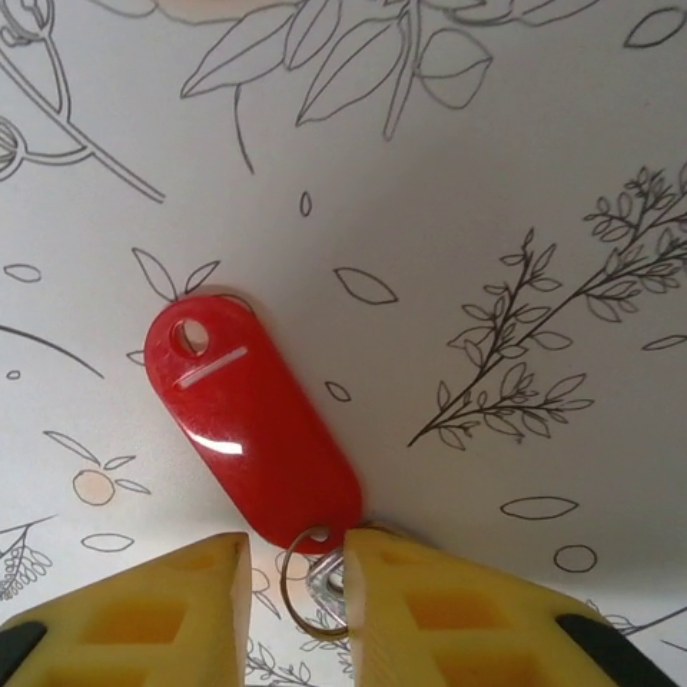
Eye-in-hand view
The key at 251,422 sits 1 inch from the gripper's fingertips.
